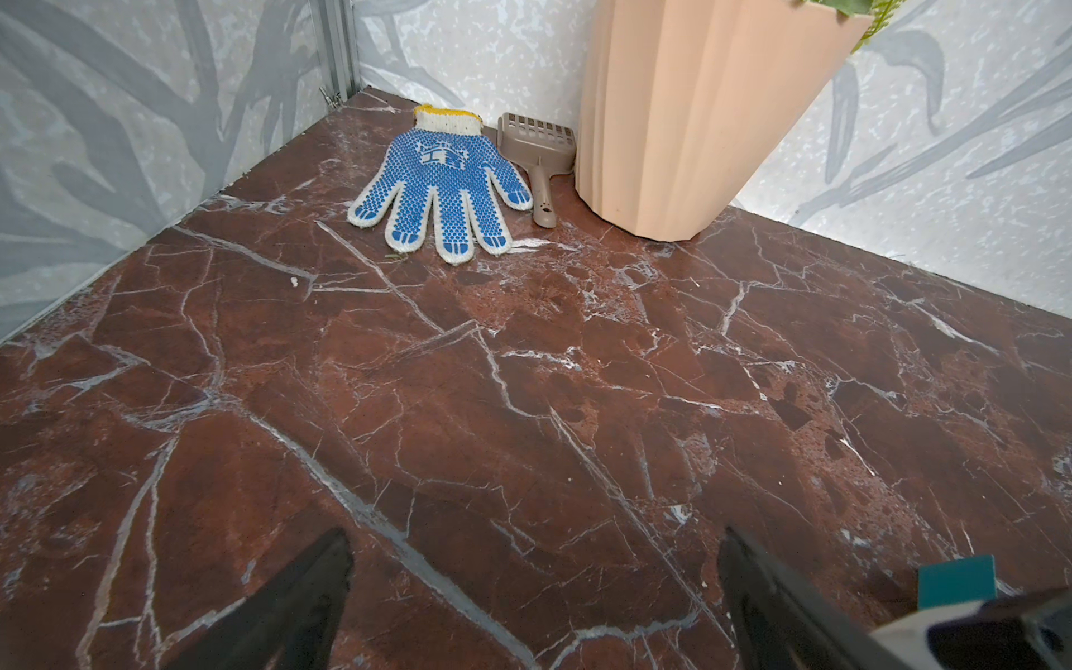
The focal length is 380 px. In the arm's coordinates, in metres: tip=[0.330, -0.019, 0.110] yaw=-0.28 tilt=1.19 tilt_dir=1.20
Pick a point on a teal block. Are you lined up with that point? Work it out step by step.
Teal block: at (956, 578)
Going straight down, the gripper lands at: (483, 610)
Offset right in the image ~ 0.253 m
Offset up in the image ~ 0.013 m
Image right, in the arm's axes = (cos(yaw), sin(yaw)) = (cos(-0.28), sin(-0.28)) = (0.961, -0.276)
Image up, in the arm's axes = (-sin(yaw), cos(yaw)) = (0.276, 0.961)
Move = offset right * image right + offset up * image up = 0.253 * (0.961, -0.276) + 0.013 * (0.276, 0.961) = (0.247, -0.057) m
New position = tip + move = (0.330, -0.019) + (0.247, -0.057) = (0.577, -0.076) m
Length of the move = sqrt(0.247**2 + (-0.057)**2) = 0.253 m
Lined up (within 0.02 m)? 0.253 >= 0.02, so no
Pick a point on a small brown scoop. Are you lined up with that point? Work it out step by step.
Small brown scoop: at (538, 158)
Going straight down, the gripper lands at: (483, 610)
Offset right in the image ~ 0.027 m
Offset up in the image ~ 0.368 m
Image right, in the arm's axes = (cos(yaw), sin(yaw)) = (cos(-0.28), sin(-0.28)) = (0.961, -0.276)
Image up, in the arm's axes = (-sin(yaw), cos(yaw)) = (0.276, 0.961)
Move = offset right * image right + offset up * image up = 0.027 * (0.961, -0.276) + 0.368 * (0.276, 0.961) = (0.128, 0.346) m
New position = tip + move = (0.330, -0.019) + (0.128, 0.346) = (0.458, 0.327) m
Length of the move = sqrt(0.128**2 + 0.346**2) = 0.369 m
Lined up (within 0.02 m)? 0.369 >= 0.02, so no
